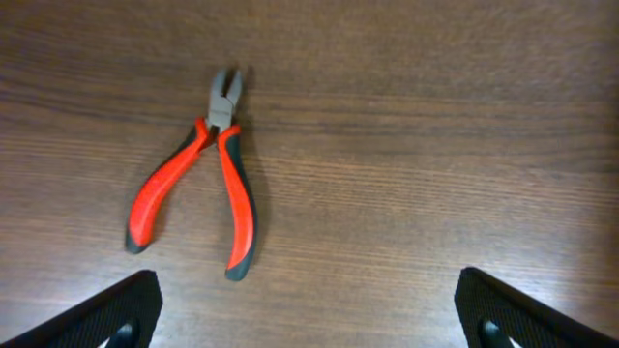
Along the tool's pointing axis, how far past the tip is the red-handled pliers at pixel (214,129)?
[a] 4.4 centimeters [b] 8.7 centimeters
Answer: [b] 8.7 centimeters
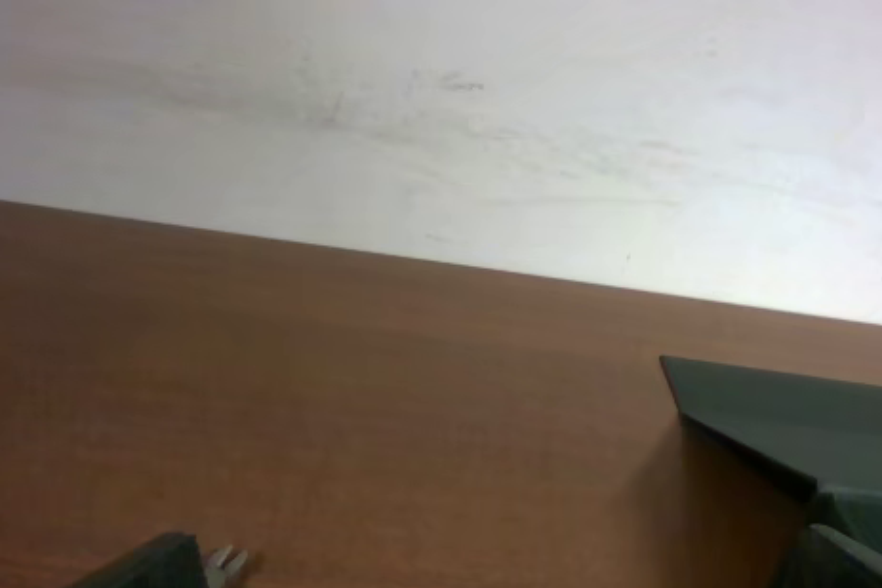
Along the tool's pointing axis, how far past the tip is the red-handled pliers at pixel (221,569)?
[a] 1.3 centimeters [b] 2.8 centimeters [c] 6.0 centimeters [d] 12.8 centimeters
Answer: [d] 12.8 centimeters
